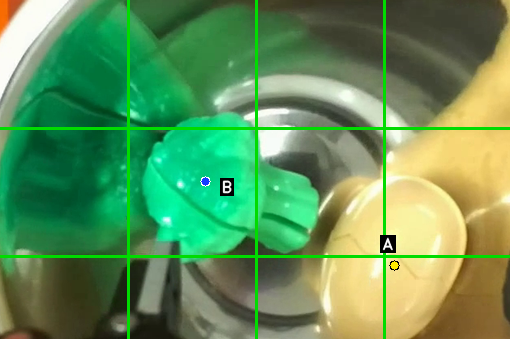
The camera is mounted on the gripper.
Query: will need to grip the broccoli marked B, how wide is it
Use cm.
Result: The physical width of the broccoli marked B comes out to 5.8 cm.
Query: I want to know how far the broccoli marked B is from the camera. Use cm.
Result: Measured from the camera, the broccoli marked B is 18.6 cm away.
